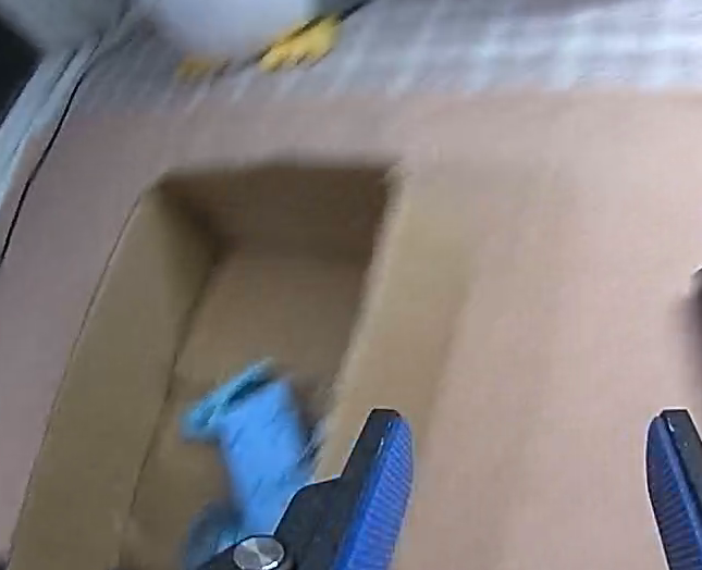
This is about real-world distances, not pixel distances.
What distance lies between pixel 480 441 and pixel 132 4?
654 millimetres

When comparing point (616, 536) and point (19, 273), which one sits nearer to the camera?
point (616, 536)

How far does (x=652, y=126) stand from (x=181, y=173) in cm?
22.3

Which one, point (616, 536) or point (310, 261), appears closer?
point (616, 536)

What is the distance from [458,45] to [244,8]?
0.15 metres

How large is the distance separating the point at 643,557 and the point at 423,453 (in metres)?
0.10

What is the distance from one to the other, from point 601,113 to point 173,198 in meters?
0.22

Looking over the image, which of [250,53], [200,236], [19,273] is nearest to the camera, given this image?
[200,236]

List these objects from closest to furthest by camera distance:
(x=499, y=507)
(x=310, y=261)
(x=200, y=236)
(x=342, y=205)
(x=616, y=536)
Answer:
(x=616, y=536)
(x=499, y=507)
(x=342, y=205)
(x=310, y=261)
(x=200, y=236)

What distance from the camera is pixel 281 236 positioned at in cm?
33.5

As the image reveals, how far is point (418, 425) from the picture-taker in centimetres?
25.2

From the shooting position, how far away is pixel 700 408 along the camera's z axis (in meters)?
0.20

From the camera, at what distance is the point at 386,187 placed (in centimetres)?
25.5

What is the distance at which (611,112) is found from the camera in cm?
27.7

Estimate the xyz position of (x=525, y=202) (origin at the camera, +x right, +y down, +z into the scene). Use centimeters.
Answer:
(7.5, -3.6, 28.3)

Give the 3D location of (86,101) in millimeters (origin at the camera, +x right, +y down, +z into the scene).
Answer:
(-277, -177, 631)

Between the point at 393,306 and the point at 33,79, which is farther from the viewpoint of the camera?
the point at 33,79

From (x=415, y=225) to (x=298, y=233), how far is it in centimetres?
10.0

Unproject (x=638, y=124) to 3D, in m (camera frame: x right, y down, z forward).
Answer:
(0.123, -0.070, 0.266)

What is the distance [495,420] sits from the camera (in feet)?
0.81

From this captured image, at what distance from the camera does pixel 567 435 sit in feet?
0.75

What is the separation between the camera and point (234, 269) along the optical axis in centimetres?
36.1

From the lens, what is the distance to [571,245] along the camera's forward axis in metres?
0.26
